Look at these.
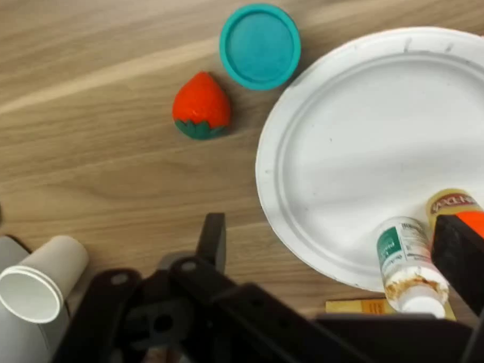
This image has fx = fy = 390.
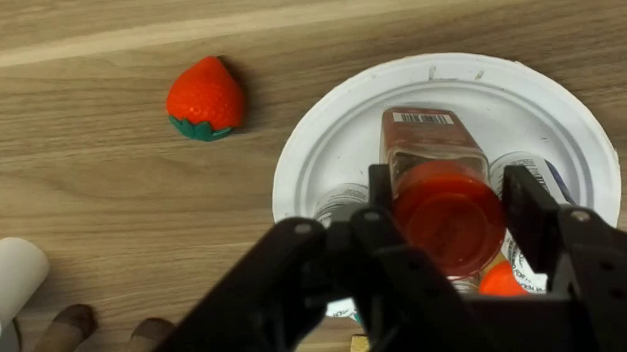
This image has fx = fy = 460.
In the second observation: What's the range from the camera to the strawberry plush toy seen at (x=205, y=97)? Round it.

about 10 inches

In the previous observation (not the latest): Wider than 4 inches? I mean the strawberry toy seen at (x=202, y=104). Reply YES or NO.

NO

